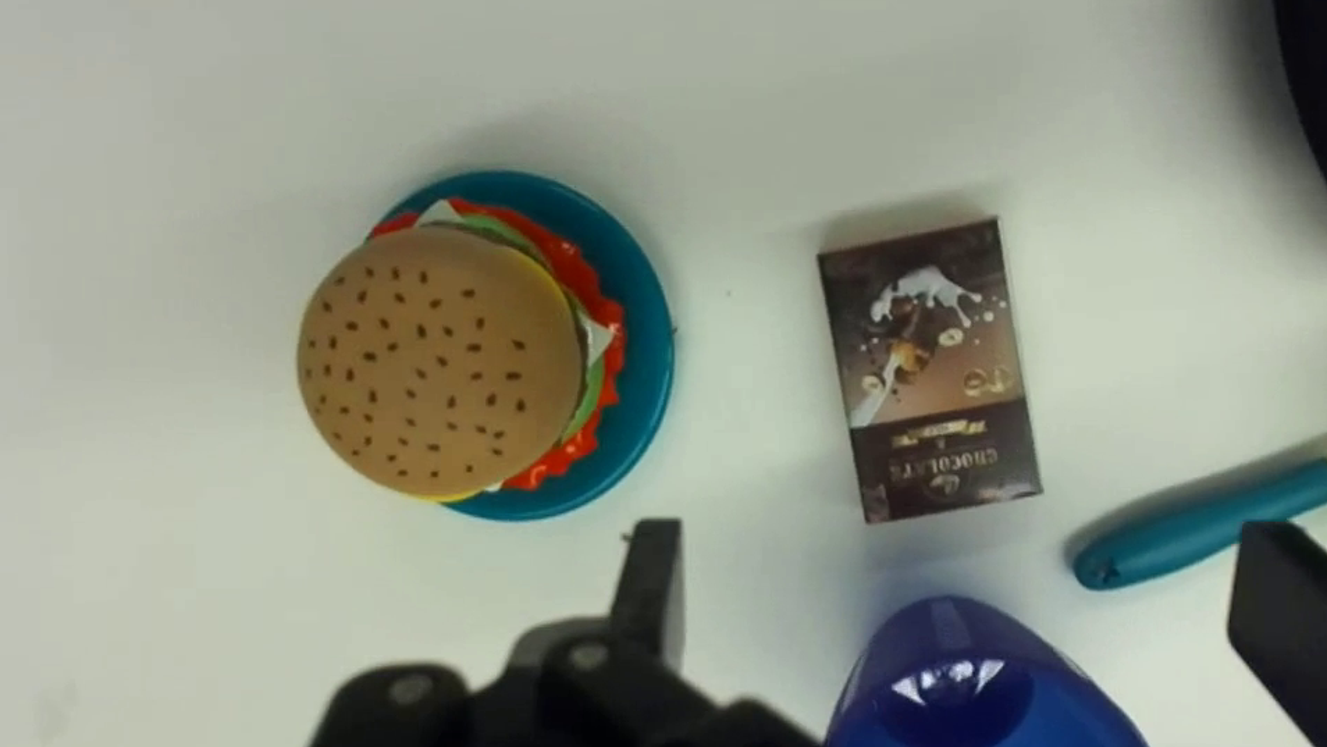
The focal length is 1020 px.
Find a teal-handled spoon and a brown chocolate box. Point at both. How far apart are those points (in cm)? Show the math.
Teal-handled spoon: pixel (1213, 527), depth ≈ 27.8 cm
Brown chocolate box: pixel (932, 374), depth ≈ 27.0 cm
Gap across the image ≈ 8.8 cm
Depth gap = 27.8 - 27.0 = 0.8 cm
Total distance = √(gap across the image² + depth gap²) = √(8.8² + 0.8²) = 8.8 cm
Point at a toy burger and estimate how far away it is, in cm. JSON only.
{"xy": [438, 359], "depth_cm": 23.0}
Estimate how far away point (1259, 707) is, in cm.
29.7
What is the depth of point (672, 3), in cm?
27.9
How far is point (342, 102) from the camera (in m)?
0.29
